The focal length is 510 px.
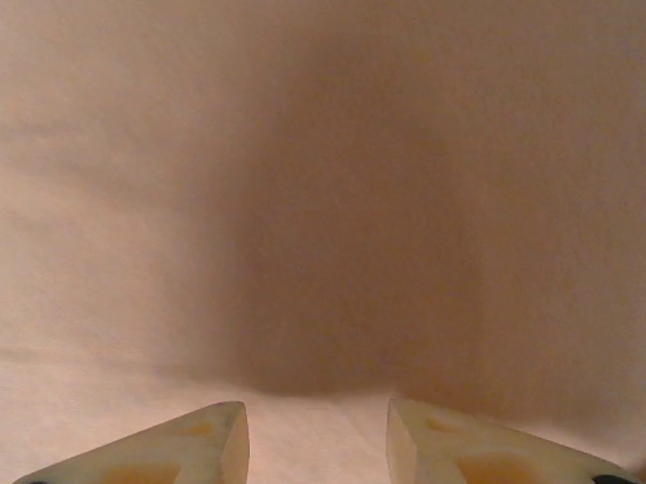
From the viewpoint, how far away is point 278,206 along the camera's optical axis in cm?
9.5

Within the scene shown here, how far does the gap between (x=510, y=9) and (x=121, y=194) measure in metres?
0.078

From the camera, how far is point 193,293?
101 mm

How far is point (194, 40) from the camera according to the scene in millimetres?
89

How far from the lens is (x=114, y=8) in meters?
0.089

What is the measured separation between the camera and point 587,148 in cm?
8.7

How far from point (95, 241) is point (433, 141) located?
69mm

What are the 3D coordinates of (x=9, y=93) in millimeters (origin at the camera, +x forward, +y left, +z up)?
(95, 61, 29)

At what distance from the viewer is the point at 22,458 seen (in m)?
0.117

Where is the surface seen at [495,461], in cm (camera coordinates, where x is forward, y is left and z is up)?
(7.3, -2.4, -3.1)

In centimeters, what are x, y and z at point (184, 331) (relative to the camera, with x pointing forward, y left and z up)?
(10.4, 2.9, -1.9)

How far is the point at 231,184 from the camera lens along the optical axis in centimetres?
9.5

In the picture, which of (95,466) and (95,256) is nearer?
(95,466)

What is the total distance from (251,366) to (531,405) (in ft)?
0.183

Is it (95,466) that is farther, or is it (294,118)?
(294,118)

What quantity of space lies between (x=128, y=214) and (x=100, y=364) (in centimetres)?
3.5

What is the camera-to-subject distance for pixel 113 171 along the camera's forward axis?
0.097m

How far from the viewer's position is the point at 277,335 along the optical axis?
10.2cm

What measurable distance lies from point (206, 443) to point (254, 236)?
39 mm

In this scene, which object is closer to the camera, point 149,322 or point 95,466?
point 95,466
